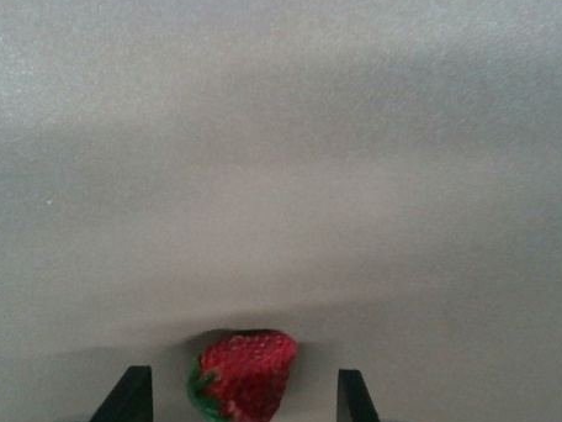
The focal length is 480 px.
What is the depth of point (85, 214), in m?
0.155
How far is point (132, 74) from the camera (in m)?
0.144
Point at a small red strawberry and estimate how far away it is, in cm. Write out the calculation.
Location: (238, 379)
Opposite edges: (195, 365), (282, 391)
Apparent span = √((282 − 195)² + (391 − 365)²) = 91 px
Real span ≈ 3.0 cm
Distance from the camera = focal length × real span / apparent span = 480 × 3.0 / 91 = 15.8 cm
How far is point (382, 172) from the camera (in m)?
0.158
